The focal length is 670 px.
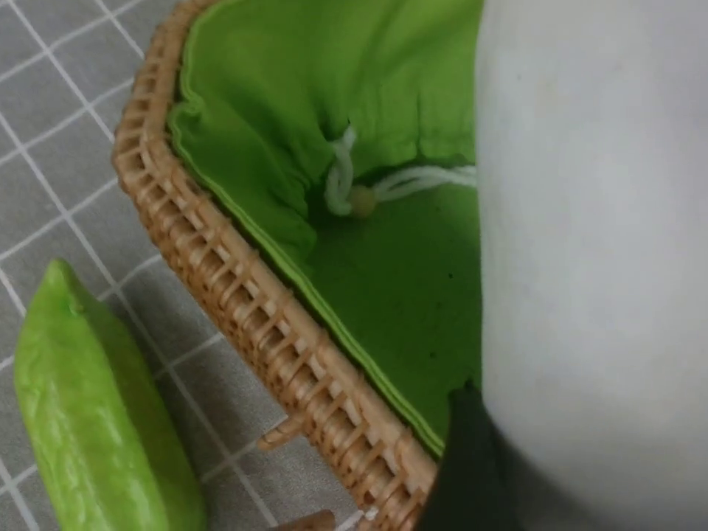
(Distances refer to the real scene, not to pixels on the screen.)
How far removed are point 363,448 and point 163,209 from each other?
90 mm

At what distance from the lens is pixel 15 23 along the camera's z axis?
0.414m

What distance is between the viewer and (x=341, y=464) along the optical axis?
18.2 centimetres

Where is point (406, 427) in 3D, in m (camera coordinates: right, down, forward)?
(0.014, 0.042, 0.174)

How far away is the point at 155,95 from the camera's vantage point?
0.690 feet

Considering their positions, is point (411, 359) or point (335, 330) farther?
point (411, 359)

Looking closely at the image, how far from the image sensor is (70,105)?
38.2 cm

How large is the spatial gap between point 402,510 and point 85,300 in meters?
0.181

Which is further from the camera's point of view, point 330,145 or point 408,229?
point 408,229

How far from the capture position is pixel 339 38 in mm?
261

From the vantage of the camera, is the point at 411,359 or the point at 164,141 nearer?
the point at 164,141

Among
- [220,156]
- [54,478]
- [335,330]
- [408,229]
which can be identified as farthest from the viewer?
[408,229]

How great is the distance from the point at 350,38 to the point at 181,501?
19.0 cm

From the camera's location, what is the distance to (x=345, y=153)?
0.979 feet

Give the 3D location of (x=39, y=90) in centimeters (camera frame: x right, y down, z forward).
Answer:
(-17.9, -10.0, 38.9)

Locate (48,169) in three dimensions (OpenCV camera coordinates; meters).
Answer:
(-0.163, -0.051, 0.365)

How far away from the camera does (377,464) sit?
173 mm

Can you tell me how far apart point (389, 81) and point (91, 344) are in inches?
6.51

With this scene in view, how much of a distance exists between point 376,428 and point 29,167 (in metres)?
0.281

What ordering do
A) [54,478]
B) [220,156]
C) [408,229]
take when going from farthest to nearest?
[408,229] → [54,478] → [220,156]

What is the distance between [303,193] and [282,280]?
4.09 inches

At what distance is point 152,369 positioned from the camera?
0.311 m

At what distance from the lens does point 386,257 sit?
1.056 ft
